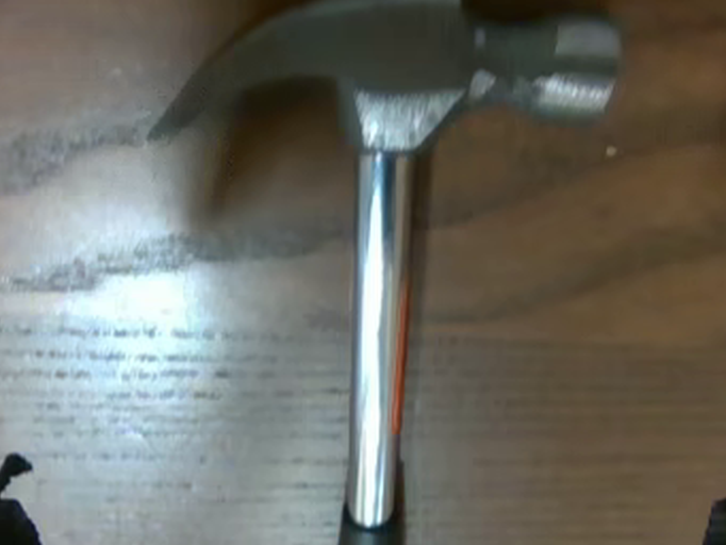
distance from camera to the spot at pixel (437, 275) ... 12.7 cm
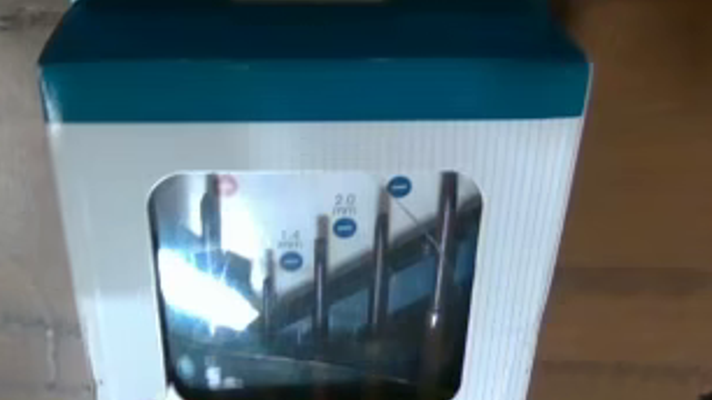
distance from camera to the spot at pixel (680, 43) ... 12.8 cm
